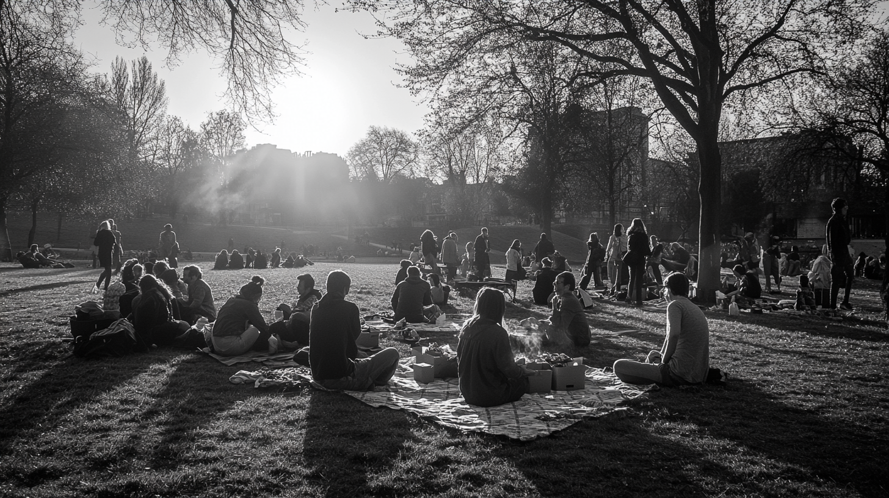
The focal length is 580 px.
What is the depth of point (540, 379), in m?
5.96
